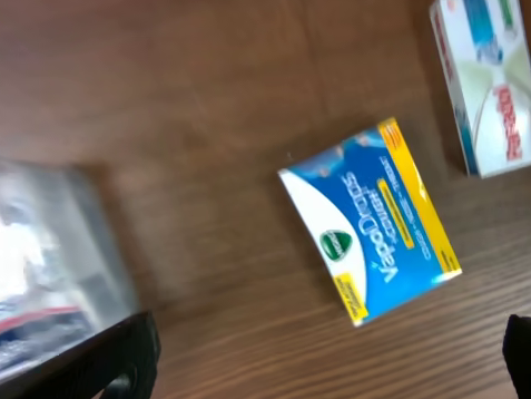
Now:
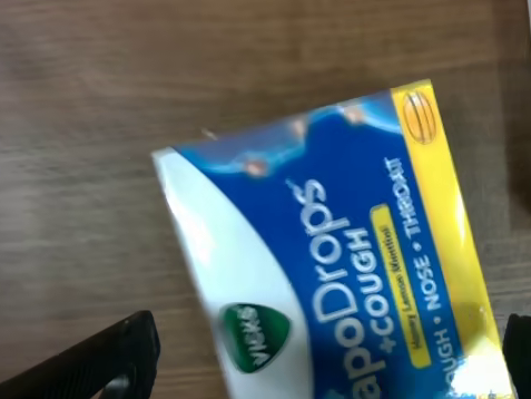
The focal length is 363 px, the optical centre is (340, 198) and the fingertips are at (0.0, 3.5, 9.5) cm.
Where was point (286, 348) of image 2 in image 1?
[350, 248]
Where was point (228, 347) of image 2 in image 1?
[326, 251]
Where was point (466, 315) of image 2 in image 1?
[427, 222]
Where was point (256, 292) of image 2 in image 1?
[333, 225]
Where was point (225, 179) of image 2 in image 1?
[312, 179]
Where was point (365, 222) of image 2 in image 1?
[376, 187]
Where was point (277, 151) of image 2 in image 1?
[332, 162]
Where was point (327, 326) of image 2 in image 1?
[366, 236]
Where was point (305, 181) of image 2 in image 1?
[346, 172]
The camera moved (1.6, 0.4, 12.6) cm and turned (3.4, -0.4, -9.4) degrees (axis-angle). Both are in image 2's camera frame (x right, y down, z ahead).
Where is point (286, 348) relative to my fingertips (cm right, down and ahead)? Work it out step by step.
Same point in image 1: (350, 248)
Lens distortion: small
With the camera's turn undone = (350, 248) rotated by (-3.4, 0.4, 9.4) degrees = (342, 271)
Shift in y = 271 - 348 = -77 px
Pixels from centre = 271 - 198 = 73 px
Depth = (focal length · move down - pixels from centre · move ahead) / shift = (363 · 0.4 - 73 · 12.6) / (-77) = (145.2 - 919.8) / (-77) = -774.6 / (-77) = 10.1 cm
Right of the camera = (x - centre x) · depth / focal length = (286 - 340) · 10.1 / 363 = -1.5 cm
Down from the camera = (y - centre y) · depth / focal length = (348 - 198) · 10.1 / 363 = 4.2 cm
Offset = (right, down, depth) - fingertips = (-1.5, 4.2, 10.1) - (0.0, 3.5, 9.5) = (-1.5, 0.7, 0.6) cm
Between the fingers? yes
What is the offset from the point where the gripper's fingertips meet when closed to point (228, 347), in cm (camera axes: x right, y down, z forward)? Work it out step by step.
Same point in image 1: (326, 251)
Lens distortion: small
With the camera's turn undone = (326, 251) rotated by (-3.4, 0.4, 9.4) degrees = (318, 270)
Shift in x = 318 - 228 = 90 px
Pixels from centre = 318 - 340 = -22 px
Depth = (focal length · move right - pixels from centre · move ahead) / shift = (363 · 1.6 - (-22) · 12.6) / 90 = (580.8 - (-277.2)) / 90 = 858 / 90 = 9.5 cm
Right of the camera = (x - centre x) · depth / focal length = (228 - 340) · 9.5 / 363 = -2.9 cm
Down from the camera = (y - centre y) · depth / focal length = (347 - 198) · 9.5 / 363 = 3.9 cm
Offset = (right, down, depth) - fingertips = (-2.9, 3.9, 9.5) - (0.0, 3.5, 9.5) = (-2.9, 0.4, 0.0) cm
Between the fingers? maybe
